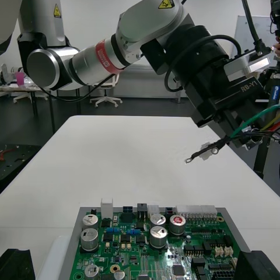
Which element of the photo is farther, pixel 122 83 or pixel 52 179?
pixel 122 83

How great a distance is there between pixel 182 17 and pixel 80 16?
5.328 metres

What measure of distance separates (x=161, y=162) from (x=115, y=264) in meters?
0.554

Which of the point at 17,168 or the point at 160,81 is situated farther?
the point at 160,81

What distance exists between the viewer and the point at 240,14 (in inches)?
195.98

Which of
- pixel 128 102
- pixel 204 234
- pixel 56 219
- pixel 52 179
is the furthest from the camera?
pixel 128 102

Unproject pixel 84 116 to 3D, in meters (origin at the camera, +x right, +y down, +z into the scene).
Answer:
(-0.307, -0.131, 1.275)

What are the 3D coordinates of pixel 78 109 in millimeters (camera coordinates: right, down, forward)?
(-1142, -567, 4254)

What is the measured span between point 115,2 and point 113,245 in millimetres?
5531

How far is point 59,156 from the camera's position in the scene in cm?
77.9

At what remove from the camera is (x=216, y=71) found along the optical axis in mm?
346

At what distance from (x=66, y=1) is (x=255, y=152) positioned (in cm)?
470.1

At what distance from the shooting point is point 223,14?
497.7 cm

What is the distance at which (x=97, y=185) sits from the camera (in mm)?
611

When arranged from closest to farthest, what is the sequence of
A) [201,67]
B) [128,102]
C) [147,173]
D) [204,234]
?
[204,234], [201,67], [147,173], [128,102]

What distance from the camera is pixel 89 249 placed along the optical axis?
0.742ft

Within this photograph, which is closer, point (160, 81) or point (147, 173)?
point (147, 173)

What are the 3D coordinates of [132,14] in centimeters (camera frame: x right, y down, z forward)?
(-1.2, -21.2, 39.1)

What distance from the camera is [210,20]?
5.004 metres

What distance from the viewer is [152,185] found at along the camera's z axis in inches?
24.56

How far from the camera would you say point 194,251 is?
231 millimetres

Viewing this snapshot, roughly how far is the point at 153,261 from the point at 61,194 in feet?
1.332

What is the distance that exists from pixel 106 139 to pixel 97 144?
0.062 metres
